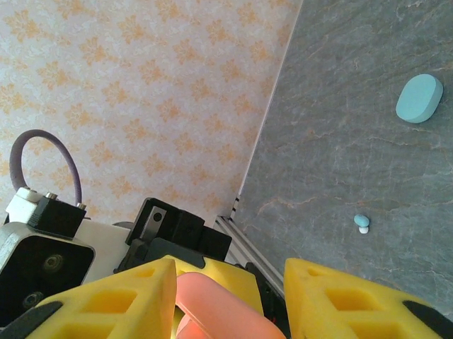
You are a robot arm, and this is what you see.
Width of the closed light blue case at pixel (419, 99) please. Approx. 0.045 m
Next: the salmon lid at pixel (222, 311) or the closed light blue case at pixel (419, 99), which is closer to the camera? The salmon lid
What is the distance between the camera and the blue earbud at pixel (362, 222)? Approx. 0.390 m
